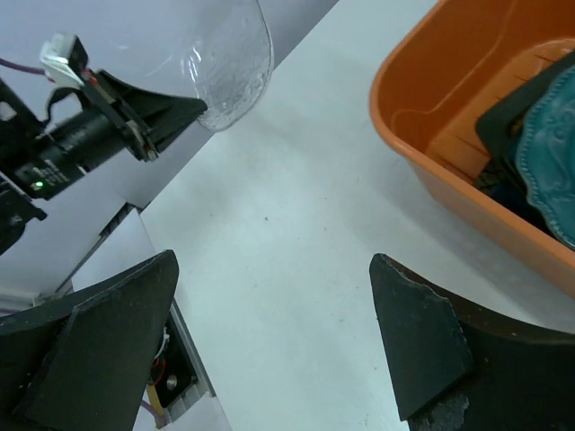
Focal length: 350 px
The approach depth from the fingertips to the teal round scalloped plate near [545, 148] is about 0.15 m.
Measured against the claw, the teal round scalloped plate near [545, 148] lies right.
